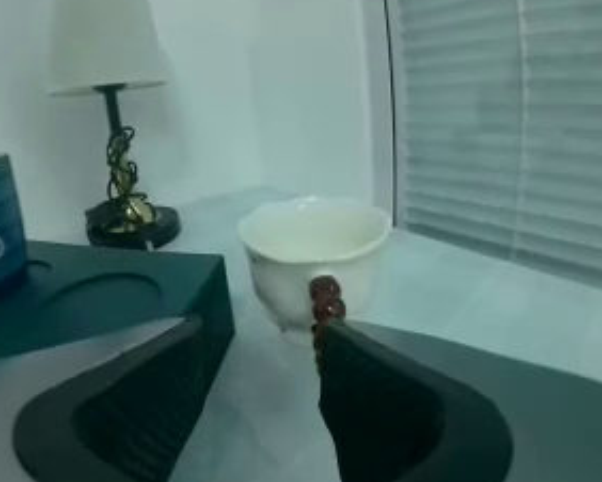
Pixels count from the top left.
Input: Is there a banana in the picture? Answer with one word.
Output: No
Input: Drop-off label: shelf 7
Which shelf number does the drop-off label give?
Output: The label gives shelf 7.
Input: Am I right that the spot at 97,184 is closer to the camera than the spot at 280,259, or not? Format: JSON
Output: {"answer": false}
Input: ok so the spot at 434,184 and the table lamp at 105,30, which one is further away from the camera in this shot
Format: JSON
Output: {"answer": "spot at 434,184"}
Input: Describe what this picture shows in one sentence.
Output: A gripper's two dark jaws reach toward a white cup on a pale surface, with a dark green box-like object on the left, a lamp behind it and window blinds on the right.
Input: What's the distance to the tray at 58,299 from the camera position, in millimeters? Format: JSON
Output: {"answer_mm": 171}
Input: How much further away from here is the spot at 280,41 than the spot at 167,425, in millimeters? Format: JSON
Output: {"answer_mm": 369}
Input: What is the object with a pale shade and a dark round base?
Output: It is a table lamp.
